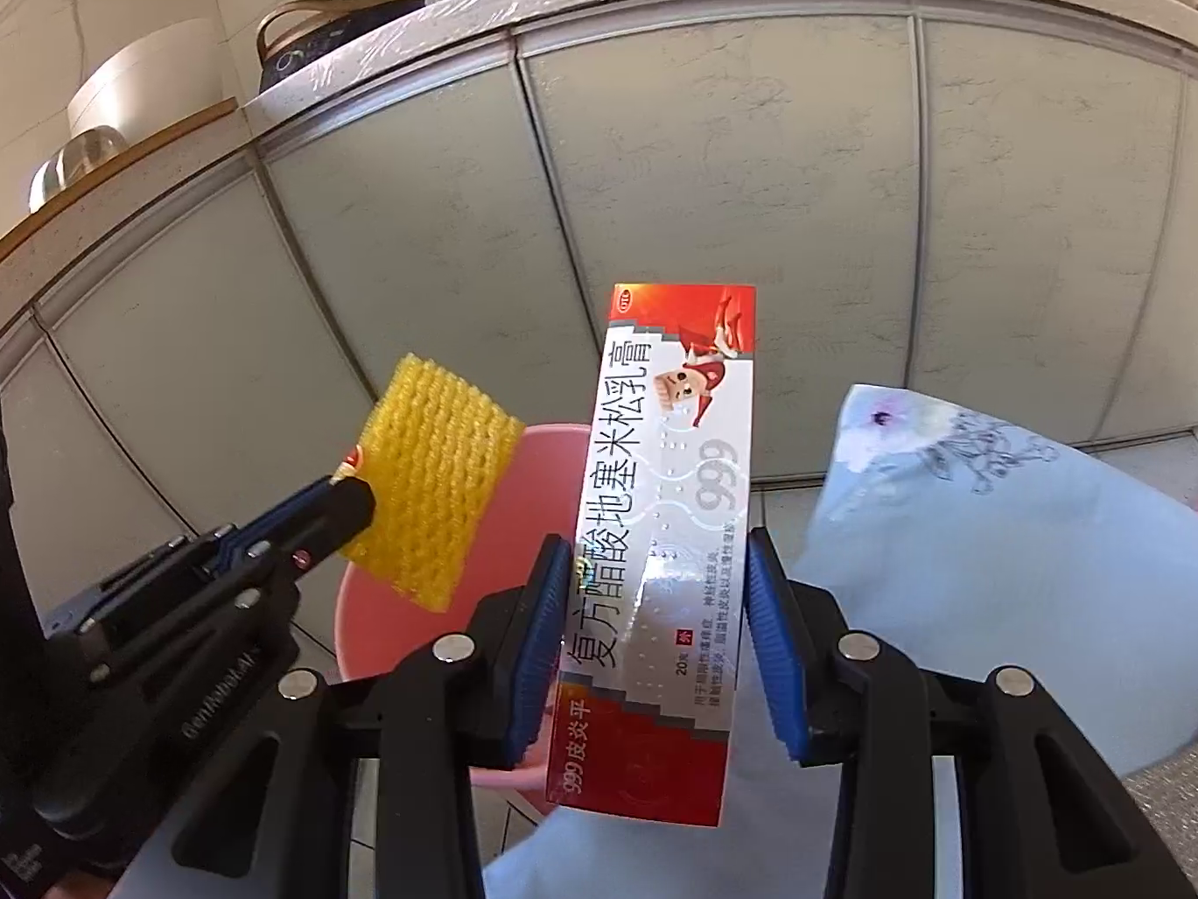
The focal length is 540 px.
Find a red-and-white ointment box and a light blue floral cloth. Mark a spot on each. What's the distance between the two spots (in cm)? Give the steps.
Red-and-white ointment box: pixel (662, 530), depth ≈ 11.7 cm
Light blue floral cloth: pixel (1047, 530), depth ≈ 22.0 cm
Offset in the image plane ≈ 20.6 cm
Depth offset = 22.0 − 11.7 = 10.3 cm
Distance = √(offset in the image plane² + depth offset²) = √(20.6² + 10.3²) = 23.0 cm
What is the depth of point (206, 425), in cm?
44.9
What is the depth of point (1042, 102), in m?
0.396
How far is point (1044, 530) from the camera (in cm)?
22.1
